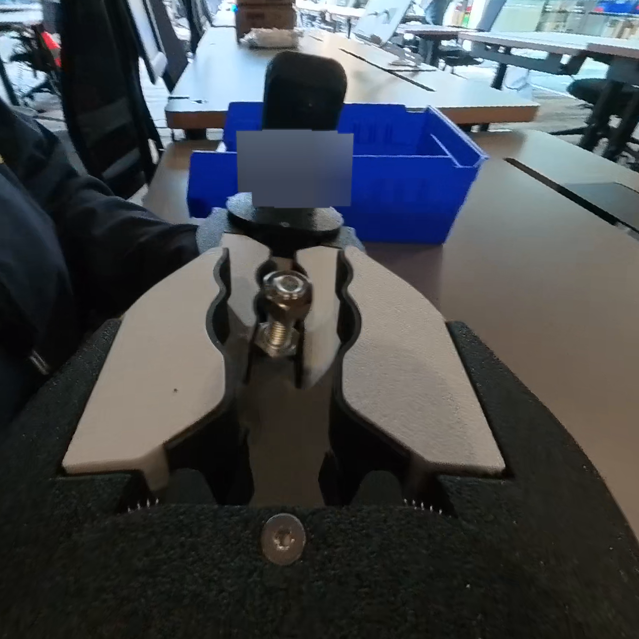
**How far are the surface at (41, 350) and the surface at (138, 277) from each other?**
0.108m

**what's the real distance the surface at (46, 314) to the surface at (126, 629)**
0.224m

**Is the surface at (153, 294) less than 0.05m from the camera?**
no

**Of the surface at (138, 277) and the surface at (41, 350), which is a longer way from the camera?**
the surface at (138, 277)

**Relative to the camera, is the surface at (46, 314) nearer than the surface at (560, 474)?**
no

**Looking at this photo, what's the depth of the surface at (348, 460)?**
0.078m

